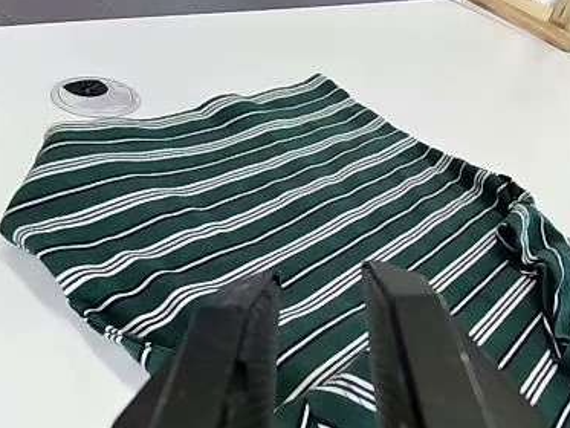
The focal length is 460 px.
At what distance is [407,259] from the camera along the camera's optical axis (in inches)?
11.94

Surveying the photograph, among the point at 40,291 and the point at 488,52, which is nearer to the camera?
the point at 40,291

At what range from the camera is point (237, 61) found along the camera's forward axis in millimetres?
507

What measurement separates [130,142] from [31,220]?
0.101 metres

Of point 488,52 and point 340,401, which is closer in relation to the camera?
point 340,401

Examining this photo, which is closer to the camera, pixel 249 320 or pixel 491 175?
pixel 249 320

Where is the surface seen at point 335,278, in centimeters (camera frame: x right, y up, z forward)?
(3.0, -3.9, 27.1)

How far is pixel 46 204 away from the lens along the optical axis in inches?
10.22

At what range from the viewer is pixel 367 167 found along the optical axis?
39.1cm

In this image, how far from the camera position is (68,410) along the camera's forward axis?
0.191 meters

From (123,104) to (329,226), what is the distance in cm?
20.6

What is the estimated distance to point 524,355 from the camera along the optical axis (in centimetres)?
25.8

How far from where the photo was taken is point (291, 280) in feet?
0.863

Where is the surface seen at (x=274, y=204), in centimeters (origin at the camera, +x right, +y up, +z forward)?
(-0.7, 0.6, 31.8)

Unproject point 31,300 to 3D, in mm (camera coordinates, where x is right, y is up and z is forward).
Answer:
(-129, -44, 229)

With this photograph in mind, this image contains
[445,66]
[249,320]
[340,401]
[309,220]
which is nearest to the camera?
[249,320]

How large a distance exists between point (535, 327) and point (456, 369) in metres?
0.250

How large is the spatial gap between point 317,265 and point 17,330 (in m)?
0.162

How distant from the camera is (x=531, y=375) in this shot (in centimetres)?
24.9

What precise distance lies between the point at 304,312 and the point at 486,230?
0.572 feet

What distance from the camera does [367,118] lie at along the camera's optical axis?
0.460 meters

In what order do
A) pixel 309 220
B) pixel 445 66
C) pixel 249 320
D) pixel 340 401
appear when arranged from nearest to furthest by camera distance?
pixel 249 320 → pixel 340 401 → pixel 309 220 → pixel 445 66
